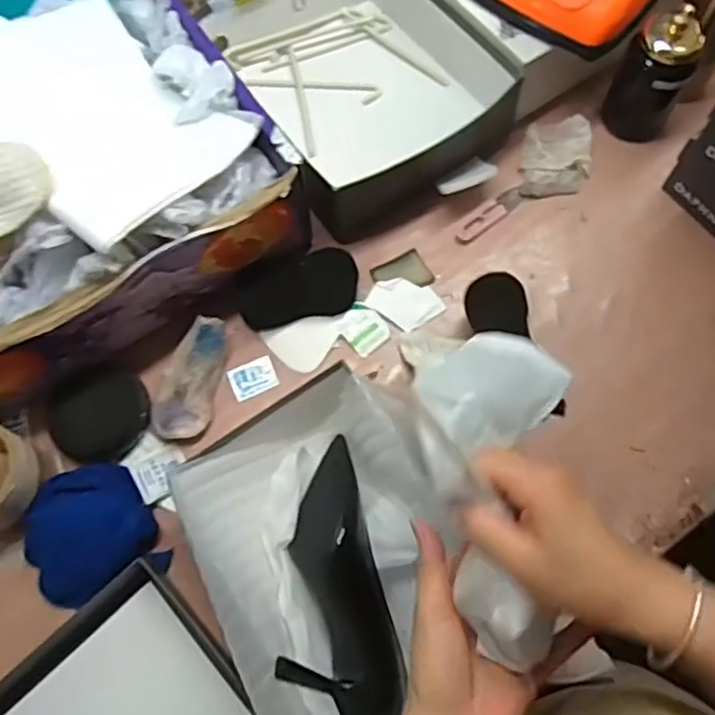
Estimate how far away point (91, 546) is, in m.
0.57
